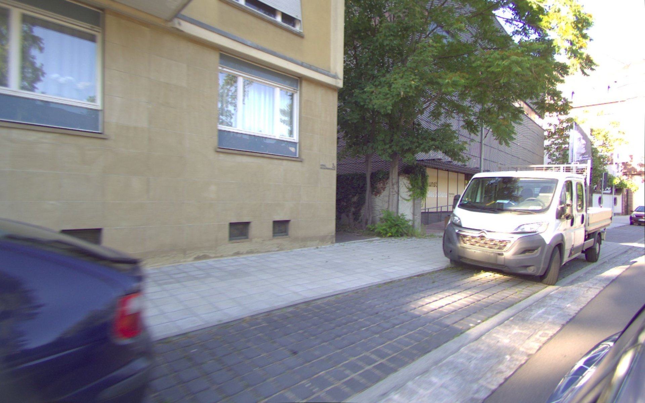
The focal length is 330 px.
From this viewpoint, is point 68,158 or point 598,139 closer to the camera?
point 68,158

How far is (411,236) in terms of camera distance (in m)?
11.8

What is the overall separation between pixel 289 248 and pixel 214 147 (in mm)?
3109

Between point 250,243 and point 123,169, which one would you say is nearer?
point 123,169

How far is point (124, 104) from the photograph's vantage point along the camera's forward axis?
604 centimetres

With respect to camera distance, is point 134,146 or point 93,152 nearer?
point 93,152

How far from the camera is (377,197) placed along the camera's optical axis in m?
13.2

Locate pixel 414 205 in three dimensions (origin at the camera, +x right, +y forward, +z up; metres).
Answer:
(3.79, 13.19, -0.29)

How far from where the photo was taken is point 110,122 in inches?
232

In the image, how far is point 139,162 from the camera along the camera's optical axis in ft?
20.4

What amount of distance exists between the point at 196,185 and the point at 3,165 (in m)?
2.95

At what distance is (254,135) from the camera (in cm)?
807

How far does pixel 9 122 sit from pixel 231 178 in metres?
3.75

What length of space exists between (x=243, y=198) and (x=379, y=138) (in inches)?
226

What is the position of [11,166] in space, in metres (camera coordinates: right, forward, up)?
(-4.62, 5.02, 0.46)

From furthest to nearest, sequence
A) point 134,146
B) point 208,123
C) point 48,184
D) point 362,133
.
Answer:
point 362,133, point 208,123, point 134,146, point 48,184

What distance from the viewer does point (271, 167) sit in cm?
829

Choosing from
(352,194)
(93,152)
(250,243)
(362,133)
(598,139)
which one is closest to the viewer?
(93,152)

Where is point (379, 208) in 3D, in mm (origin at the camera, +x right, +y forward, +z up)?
(2412, 13078, -415)

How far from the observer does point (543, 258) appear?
5854 millimetres

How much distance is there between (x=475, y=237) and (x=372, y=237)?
501cm

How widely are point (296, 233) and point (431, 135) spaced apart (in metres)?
5.47

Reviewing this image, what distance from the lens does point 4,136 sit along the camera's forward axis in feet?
16.2
